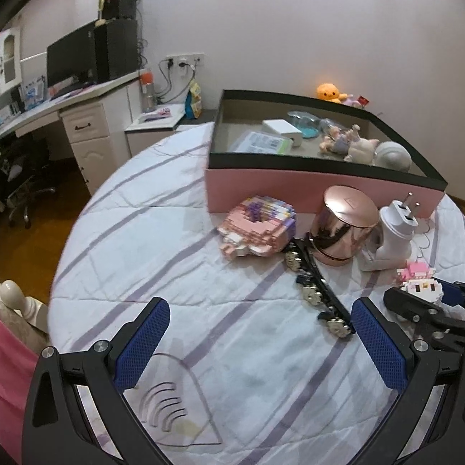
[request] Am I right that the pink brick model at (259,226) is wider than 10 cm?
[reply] No.
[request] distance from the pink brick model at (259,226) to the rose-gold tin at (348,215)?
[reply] About 6.4 cm.
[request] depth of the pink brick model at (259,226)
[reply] I'd estimate 15.7 cm.
